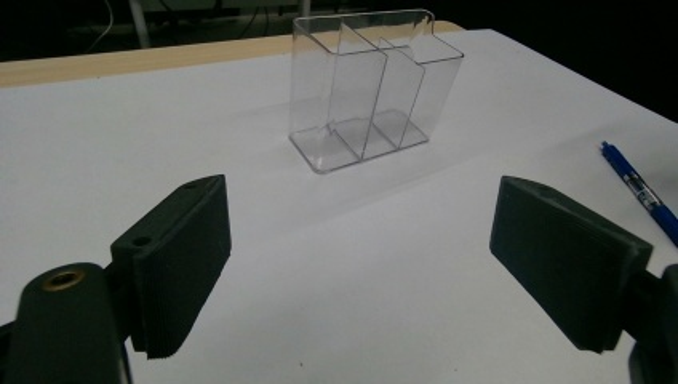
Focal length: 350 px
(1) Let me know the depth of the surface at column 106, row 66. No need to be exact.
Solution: 39cm or so.
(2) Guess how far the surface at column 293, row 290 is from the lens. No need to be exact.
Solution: 21cm or so.
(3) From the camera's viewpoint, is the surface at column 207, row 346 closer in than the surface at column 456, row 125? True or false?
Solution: true
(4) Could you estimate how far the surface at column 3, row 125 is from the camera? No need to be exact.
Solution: About 28cm.
